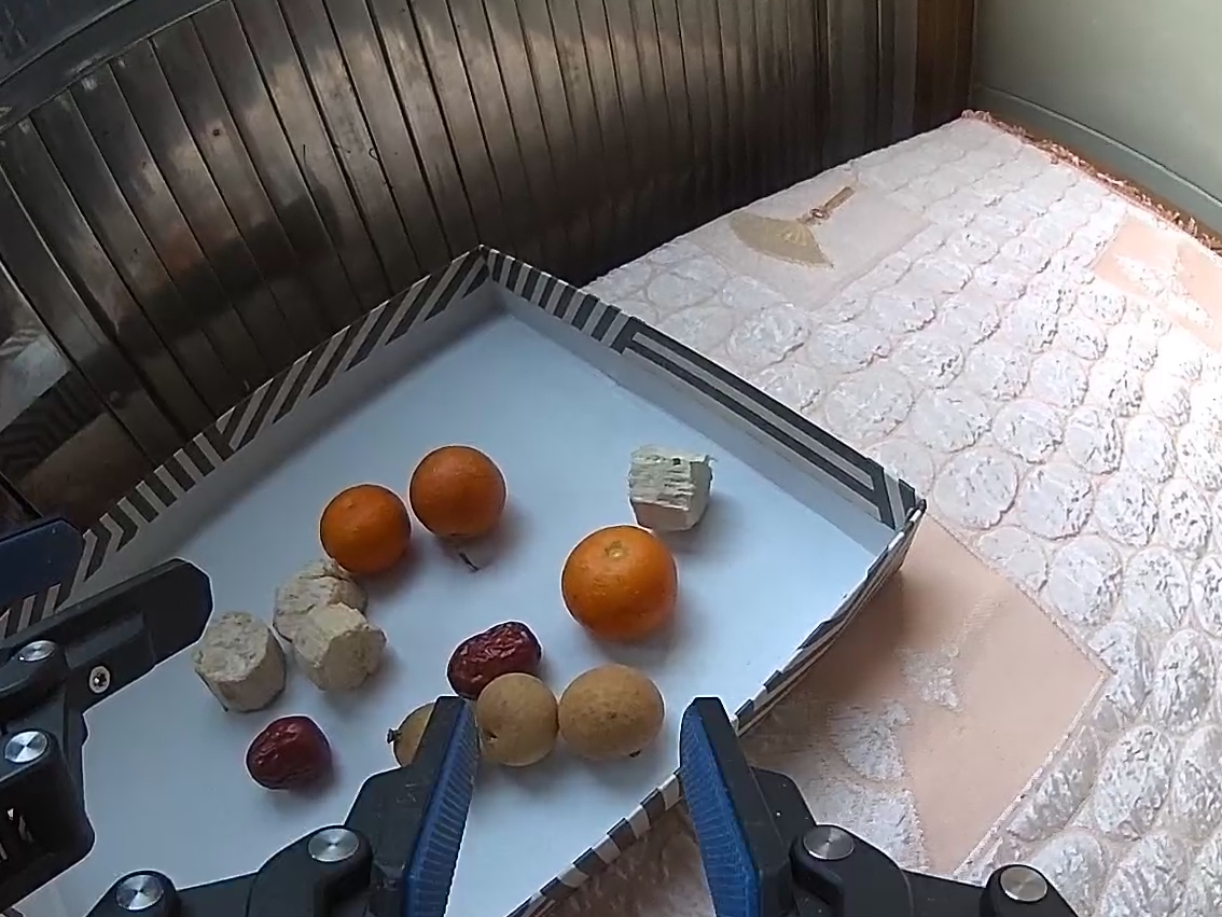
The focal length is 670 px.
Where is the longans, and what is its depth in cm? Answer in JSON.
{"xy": [611, 710], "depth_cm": 17.0}
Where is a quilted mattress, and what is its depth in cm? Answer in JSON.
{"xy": [1045, 539], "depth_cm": 19.7}
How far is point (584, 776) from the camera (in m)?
0.183
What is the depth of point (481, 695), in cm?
18.5
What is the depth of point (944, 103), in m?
0.511
